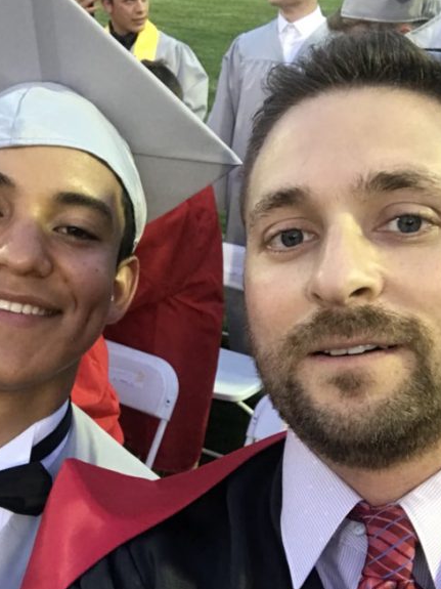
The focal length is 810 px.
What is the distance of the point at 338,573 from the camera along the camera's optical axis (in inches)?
48.5

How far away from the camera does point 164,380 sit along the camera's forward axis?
2.88m

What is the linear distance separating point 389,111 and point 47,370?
782 millimetres

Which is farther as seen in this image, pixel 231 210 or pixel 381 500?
pixel 231 210

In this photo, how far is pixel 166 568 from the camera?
123 cm

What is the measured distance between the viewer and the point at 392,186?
1.21m

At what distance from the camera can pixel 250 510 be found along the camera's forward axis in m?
1.35

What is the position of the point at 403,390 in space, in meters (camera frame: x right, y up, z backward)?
(0.26, -0.13, -1.14)

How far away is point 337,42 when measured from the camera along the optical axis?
1.55 meters

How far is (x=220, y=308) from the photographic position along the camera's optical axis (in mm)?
3349

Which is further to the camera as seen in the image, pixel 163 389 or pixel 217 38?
pixel 217 38

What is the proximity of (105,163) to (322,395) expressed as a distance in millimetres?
773

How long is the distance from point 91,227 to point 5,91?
0.43 m

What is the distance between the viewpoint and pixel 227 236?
5.56 meters

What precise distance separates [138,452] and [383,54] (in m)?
2.13

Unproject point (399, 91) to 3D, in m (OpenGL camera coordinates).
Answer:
(0.29, 0.33, -1.37)

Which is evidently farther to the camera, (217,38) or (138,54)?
(217,38)

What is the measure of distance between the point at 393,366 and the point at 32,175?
2.68 ft

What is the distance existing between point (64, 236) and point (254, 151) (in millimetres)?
405

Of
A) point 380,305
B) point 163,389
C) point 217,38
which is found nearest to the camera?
point 380,305

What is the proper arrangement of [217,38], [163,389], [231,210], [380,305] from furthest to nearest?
1. [217,38]
2. [231,210]
3. [163,389]
4. [380,305]

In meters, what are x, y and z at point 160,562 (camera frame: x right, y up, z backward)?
(-0.09, -0.42, -1.24)

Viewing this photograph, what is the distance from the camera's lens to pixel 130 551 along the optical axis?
1276 millimetres
